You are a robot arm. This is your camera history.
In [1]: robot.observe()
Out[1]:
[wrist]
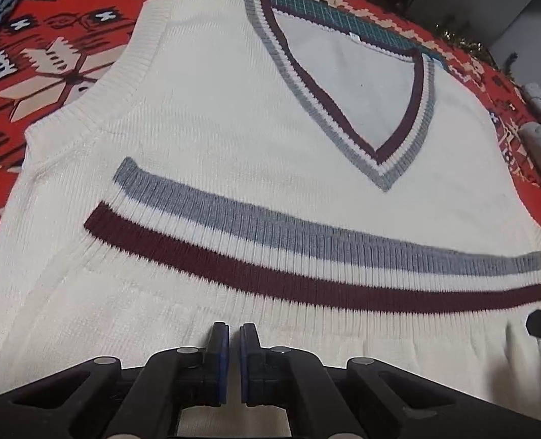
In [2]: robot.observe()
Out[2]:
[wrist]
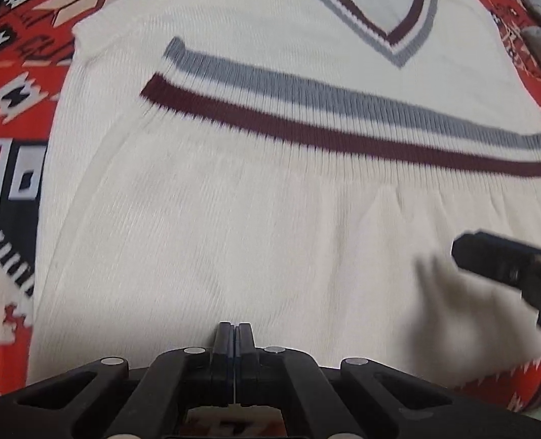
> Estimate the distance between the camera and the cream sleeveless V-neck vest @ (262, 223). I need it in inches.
7.0 inches
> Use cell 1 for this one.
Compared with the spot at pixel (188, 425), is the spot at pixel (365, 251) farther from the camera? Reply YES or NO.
YES
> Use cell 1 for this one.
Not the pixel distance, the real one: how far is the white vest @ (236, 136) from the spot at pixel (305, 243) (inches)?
2.9 inches
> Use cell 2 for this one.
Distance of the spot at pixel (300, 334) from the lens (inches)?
6.7 inches
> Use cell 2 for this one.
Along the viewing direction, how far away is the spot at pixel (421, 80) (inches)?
9.7 inches
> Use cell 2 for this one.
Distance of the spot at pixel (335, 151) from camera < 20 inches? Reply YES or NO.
YES
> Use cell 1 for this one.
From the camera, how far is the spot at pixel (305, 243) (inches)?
7.7 inches
